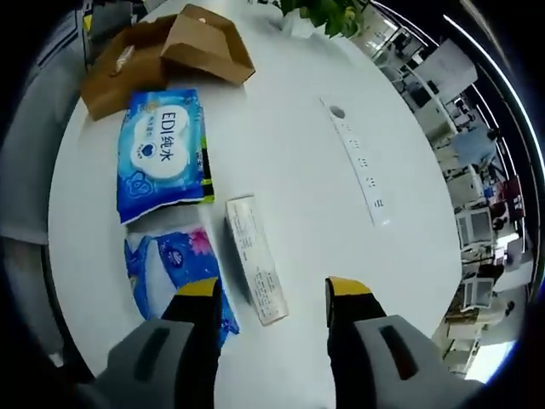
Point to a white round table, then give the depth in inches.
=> 289,163, 10.3 inches
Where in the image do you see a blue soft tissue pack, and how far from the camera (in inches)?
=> 174,273, 5.0 inches
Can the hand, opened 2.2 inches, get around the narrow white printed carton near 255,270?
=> Yes.
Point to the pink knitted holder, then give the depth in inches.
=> This image doesn't seem to have a pink knitted holder in it.
